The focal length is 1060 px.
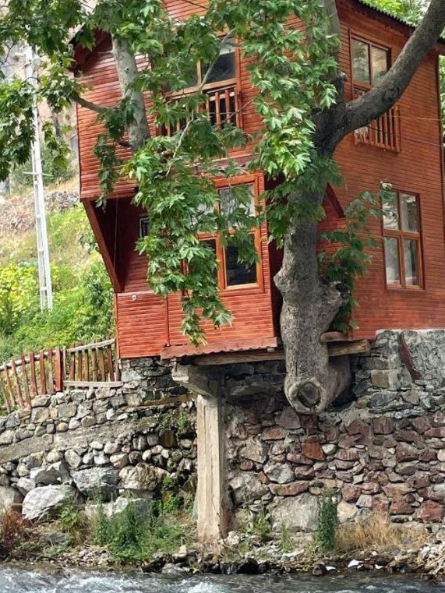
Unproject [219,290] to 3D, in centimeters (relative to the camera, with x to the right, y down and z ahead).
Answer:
(-5, -10, 1677)

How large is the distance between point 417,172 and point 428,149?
67 centimetres

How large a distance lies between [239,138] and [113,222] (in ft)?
12.9

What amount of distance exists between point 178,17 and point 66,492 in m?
8.27

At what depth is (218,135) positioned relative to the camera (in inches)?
568

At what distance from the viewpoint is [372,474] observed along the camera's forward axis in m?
16.3

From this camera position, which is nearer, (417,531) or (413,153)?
(417,531)

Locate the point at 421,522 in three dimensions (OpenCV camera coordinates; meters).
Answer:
(3.02, 3.42, 15.81)

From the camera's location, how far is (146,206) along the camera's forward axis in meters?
13.5

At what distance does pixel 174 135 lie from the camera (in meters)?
14.0

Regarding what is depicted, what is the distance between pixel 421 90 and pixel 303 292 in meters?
5.41

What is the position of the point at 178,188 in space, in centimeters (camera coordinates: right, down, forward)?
(-55, -135, 1344)

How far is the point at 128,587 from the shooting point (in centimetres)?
1505

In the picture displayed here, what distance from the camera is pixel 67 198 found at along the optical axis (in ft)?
137

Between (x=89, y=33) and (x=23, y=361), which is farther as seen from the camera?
(x=23, y=361)

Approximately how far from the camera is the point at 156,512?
58.6 feet

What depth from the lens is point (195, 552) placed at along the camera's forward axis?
16541 mm

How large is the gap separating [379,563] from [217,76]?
7929 mm

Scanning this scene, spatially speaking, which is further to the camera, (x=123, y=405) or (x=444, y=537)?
(x=123, y=405)

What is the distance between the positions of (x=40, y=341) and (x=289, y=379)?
447 inches

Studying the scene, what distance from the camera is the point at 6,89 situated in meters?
14.7
